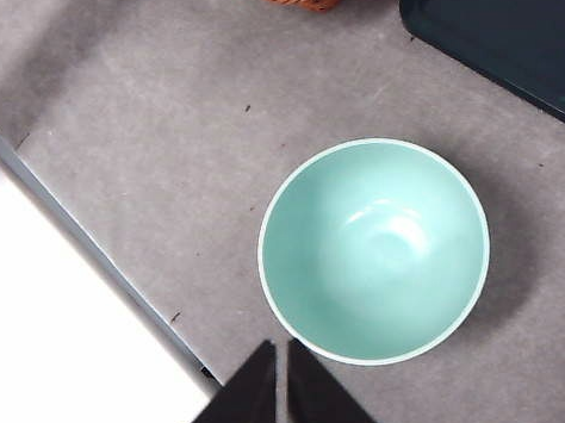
pixel column 349, row 144 or pixel column 236, row 306 farther away:
Pixel column 236, row 306
3D distance between the teal bowl located at column 371, row 248 and pixel column 459, row 191:
7 cm
d(pixel column 349, row 144, pixel column 236, row 306):
13 cm
more remote of pixel column 459, row 191 and the teal bowl located at column 371, row 248:
The teal bowl located at column 371, row 248
real distance pixel column 93, row 116 to pixel column 495, row 355:
35 cm
dist pixel column 167, row 32 to pixel column 79, row 126:
11 cm
depth at pixel column 495, row 355:
29 cm
